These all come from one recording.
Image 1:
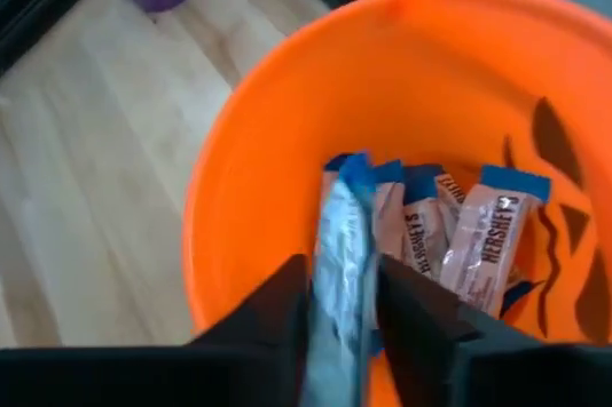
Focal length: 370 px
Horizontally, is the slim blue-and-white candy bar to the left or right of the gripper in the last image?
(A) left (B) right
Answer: B
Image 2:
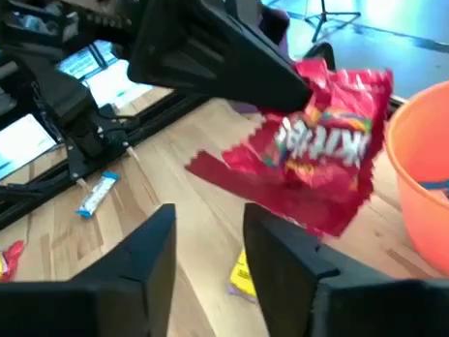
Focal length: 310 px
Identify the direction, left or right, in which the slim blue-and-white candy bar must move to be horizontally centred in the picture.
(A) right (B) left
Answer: A
